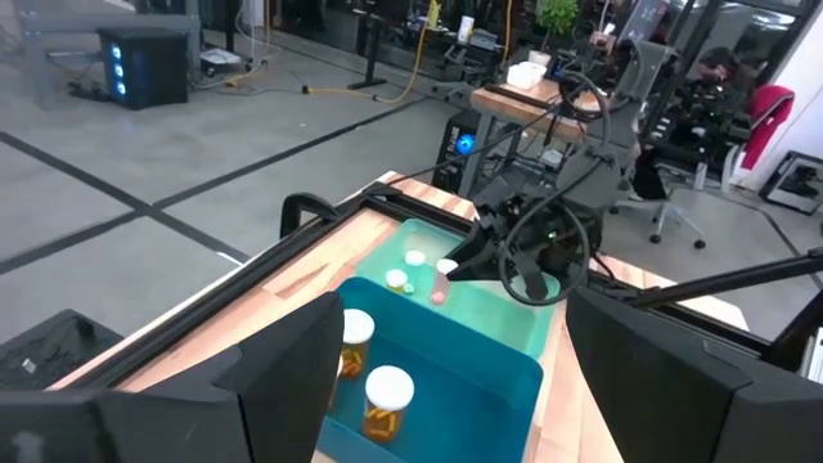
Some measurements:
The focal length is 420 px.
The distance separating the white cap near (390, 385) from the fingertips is 31.7 cm.
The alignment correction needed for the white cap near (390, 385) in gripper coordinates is 3.5 cm left and 21.6 cm down.
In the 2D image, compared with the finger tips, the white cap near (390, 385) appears lower.
